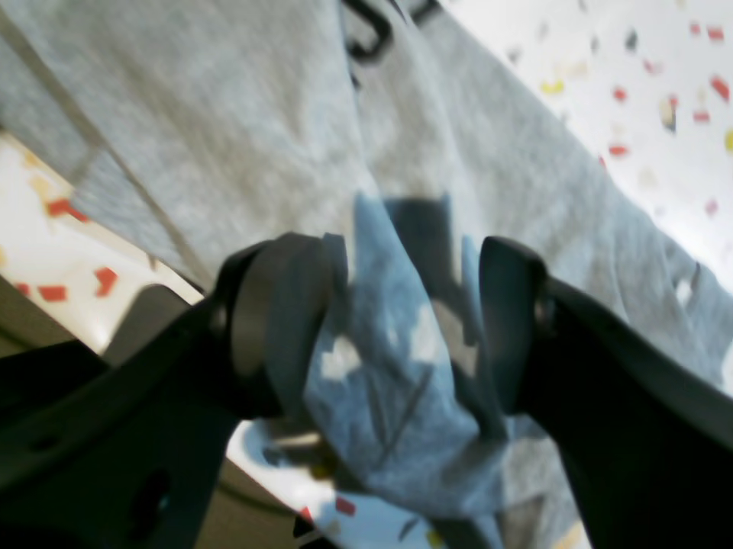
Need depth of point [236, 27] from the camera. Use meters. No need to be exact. About 0.18m.
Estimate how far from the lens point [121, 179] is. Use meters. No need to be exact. About 0.18m.
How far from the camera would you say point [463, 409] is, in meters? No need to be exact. About 0.19m.
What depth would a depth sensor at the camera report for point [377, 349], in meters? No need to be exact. About 0.18m.
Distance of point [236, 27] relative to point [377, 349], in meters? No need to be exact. About 0.15m.
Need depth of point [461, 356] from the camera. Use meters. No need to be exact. About 0.19m.
